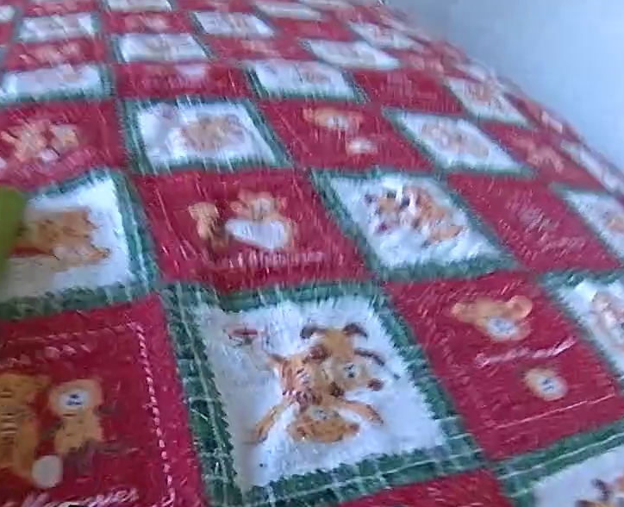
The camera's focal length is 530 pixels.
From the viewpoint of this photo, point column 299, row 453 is 0.146 m away.
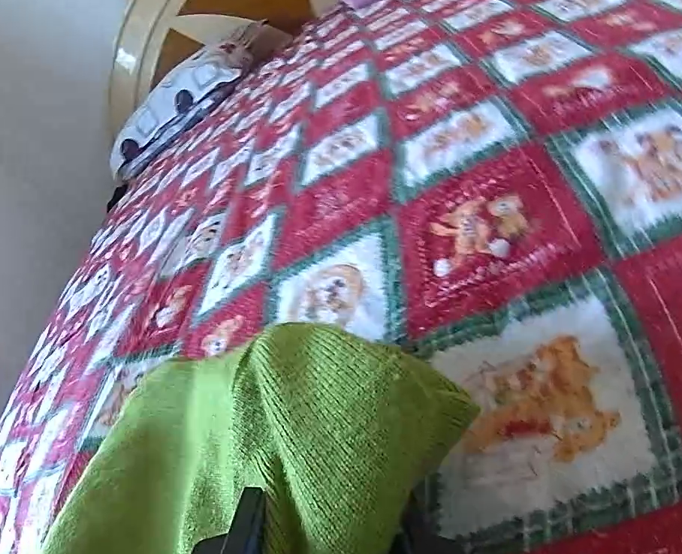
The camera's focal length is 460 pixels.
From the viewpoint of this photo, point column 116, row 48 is 1.411 m away.
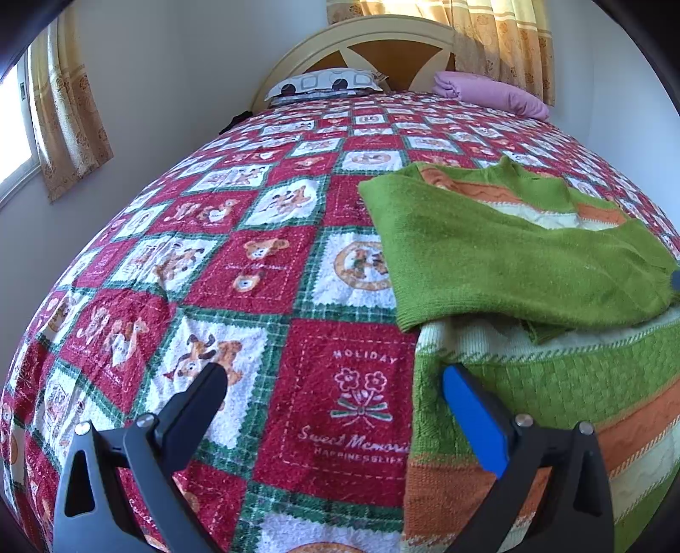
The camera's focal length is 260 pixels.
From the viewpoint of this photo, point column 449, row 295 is 0.128 m away.
